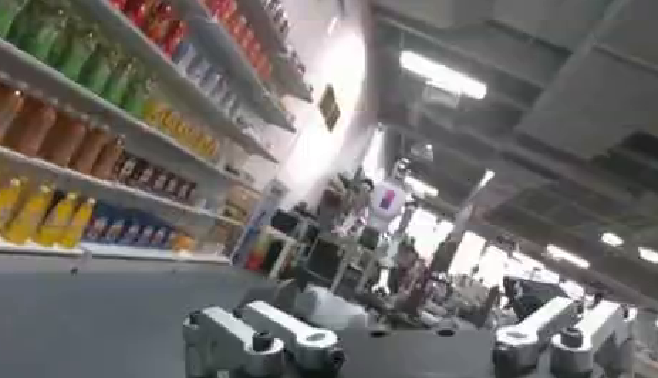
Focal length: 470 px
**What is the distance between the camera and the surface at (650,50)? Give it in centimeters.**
383.5

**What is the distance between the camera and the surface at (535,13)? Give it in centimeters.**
499.2

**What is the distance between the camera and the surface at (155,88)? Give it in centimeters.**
275.2

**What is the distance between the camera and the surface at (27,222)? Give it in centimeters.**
200.1

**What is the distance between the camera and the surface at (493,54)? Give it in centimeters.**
605.1

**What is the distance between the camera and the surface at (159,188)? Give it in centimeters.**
313.7

